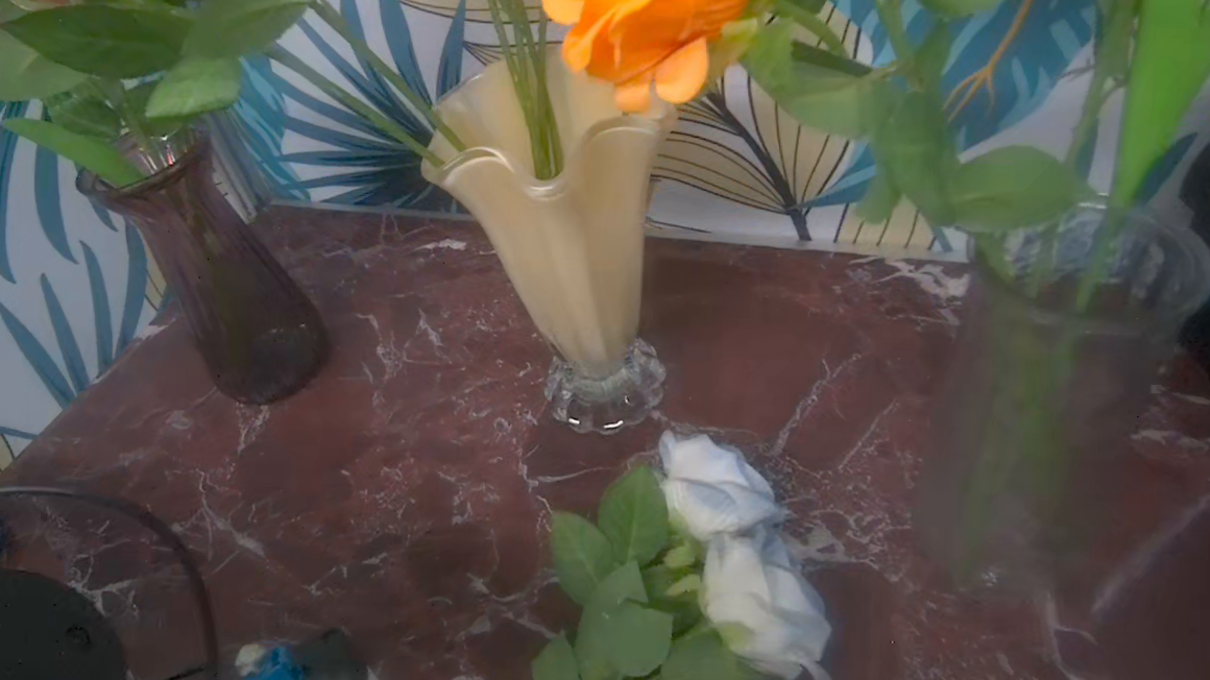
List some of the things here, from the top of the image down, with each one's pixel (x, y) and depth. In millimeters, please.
cream ruffled vase: [570, 244], 399 mm
dark purple glass vase: [260, 338], 592 mm
white rose: [709, 487], 399 mm

